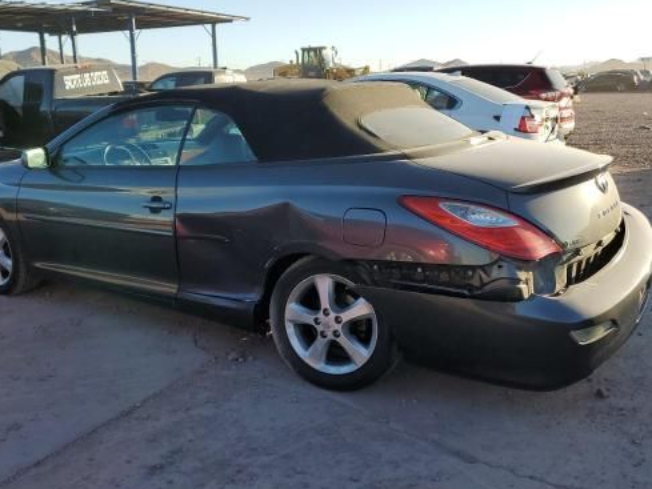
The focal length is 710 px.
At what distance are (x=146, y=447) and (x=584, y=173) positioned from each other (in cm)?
242

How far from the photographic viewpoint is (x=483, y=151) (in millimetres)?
3791

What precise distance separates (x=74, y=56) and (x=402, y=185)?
102 feet

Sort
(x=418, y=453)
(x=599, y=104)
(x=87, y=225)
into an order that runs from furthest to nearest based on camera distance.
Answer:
(x=599, y=104), (x=87, y=225), (x=418, y=453)

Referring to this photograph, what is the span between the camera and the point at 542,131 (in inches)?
357

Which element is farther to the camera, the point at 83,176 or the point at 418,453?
the point at 83,176

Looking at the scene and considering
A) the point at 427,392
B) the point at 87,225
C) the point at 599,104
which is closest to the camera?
the point at 427,392

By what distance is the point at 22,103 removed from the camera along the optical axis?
11.7 m

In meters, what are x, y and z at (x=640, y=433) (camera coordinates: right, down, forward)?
(1.38, 0.83, 3.19)

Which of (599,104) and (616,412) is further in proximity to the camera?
(599,104)

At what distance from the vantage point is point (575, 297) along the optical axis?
3.09 metres

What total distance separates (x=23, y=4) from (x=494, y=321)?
25674 millimetres

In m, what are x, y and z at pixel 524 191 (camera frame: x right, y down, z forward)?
(0.86, -0.23, 3.12)

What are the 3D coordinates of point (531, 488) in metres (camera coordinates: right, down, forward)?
(0.79, 0.95, 2.78)

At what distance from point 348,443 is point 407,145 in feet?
5.01

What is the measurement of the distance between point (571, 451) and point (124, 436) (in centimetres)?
196

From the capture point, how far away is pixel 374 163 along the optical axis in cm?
339

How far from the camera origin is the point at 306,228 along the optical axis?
3.43 m

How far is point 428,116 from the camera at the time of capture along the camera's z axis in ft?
14.1

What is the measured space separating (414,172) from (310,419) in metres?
1.25

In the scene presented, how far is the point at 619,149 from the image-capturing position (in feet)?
45.8

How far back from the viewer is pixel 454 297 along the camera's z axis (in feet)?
10.1

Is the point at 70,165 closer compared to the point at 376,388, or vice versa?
the point at 376,388
